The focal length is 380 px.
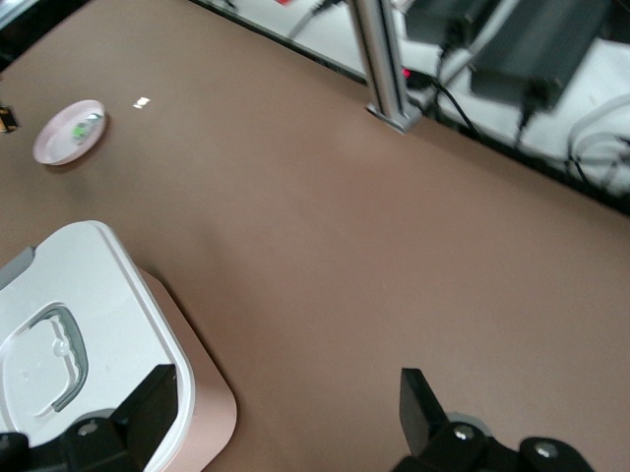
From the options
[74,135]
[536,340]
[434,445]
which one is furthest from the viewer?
[74,135]

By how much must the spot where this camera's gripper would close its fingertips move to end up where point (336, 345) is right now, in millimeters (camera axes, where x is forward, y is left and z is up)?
(287, -33, -68)

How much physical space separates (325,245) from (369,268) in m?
0.073

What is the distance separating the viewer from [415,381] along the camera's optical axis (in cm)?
13.3

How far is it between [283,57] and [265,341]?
559 millimetres

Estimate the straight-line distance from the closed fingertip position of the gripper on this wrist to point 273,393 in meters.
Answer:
0.312

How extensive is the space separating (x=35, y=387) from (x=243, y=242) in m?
0.293

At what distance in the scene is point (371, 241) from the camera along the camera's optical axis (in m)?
0.500

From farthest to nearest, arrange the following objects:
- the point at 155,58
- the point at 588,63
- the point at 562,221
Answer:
the point at 155,58
the point at 588,63
the point at 562,221

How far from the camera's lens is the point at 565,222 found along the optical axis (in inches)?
17.01

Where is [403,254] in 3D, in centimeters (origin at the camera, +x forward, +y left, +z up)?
(47.8, -10.7, -2.1)

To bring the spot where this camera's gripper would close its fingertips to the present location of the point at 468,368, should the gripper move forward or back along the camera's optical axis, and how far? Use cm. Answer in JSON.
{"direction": "forward", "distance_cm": 23.1}

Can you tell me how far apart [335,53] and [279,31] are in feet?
0.587

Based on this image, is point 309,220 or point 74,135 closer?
point 309,220

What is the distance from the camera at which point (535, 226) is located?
1.446 ft

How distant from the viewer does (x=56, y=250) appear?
44.9 cm

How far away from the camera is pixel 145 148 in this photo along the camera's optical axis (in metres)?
0.756

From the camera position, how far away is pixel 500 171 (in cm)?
48.8

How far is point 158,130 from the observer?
770mm

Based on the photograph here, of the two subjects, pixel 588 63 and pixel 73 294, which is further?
pixel 588 63

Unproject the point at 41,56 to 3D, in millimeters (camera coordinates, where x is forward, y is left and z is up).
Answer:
(1146, 836, 550)

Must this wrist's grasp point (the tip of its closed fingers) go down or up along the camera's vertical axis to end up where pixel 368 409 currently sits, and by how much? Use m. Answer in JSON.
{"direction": "down", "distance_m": 0.125}

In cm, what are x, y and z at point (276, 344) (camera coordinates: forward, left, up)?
(47.5, 5.2, -13.4)

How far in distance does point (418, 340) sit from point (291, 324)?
0.156m

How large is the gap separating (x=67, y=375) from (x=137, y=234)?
322 millimetres

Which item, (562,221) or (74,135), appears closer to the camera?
(562,221)

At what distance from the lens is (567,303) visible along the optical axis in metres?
0.393
